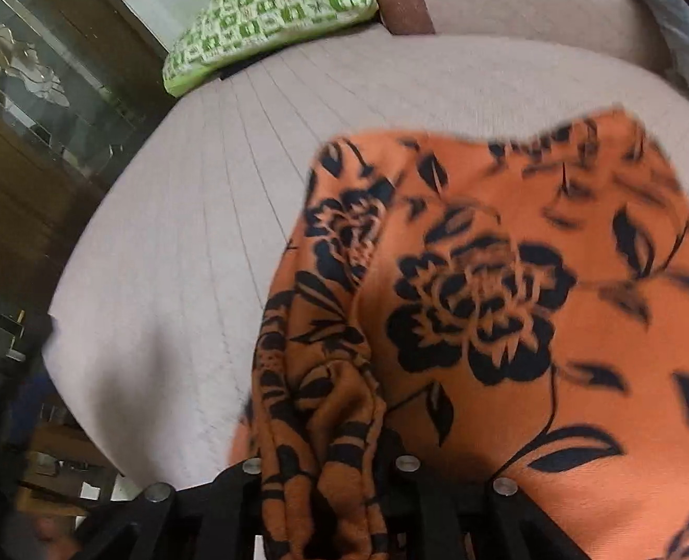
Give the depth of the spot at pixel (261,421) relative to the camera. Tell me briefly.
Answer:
That's 0.085 m.
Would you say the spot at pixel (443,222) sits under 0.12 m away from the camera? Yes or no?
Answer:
no
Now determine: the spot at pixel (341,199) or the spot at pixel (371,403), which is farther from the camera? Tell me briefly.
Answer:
The spot at pixel (341,199) is further away.
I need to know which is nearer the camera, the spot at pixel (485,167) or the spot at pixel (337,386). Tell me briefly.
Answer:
The spot at pixel (337,386) is closest.
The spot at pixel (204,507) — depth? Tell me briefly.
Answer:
Around 0.059 m.
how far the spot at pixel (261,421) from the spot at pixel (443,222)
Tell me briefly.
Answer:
About 0.116 m.
